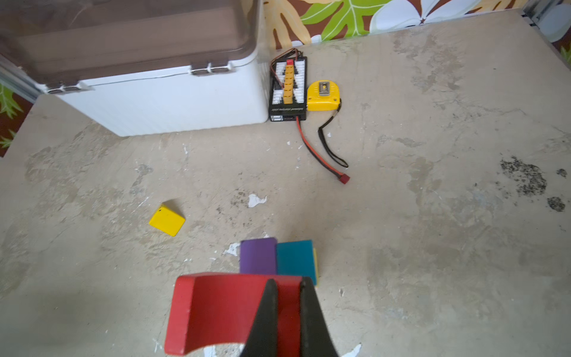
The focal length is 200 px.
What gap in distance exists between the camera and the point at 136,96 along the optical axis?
0.986 feet

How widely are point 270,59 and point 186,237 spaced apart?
359 mm

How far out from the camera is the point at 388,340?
23.2cm

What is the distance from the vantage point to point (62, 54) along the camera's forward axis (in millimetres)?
253

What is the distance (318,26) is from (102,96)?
0.431m

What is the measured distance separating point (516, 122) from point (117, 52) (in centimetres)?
57.7

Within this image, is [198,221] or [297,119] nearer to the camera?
[198,221]

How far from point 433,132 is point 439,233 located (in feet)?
0.500

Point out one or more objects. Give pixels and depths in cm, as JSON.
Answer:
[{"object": "purple block", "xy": [257, 256], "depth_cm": 15.7}, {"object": "teal block", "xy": [296, 257], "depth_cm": 15.3}, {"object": "red arch", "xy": [222, 311], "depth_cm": 9.4}]

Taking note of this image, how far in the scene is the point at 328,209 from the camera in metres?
0.299

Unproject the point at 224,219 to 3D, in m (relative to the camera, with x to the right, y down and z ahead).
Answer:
(-0.095, 0.062, 0.314)

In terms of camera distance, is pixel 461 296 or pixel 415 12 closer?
pixel 461 296

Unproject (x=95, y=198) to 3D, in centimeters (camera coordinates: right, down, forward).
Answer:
(-34.2, 3.6, 36.1)

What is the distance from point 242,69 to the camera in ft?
0.862

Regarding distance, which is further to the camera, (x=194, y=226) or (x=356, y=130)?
(x=356, y=130)

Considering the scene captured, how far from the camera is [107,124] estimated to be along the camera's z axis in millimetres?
362

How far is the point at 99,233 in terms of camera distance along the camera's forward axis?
0.333m

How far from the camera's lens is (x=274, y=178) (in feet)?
1.083
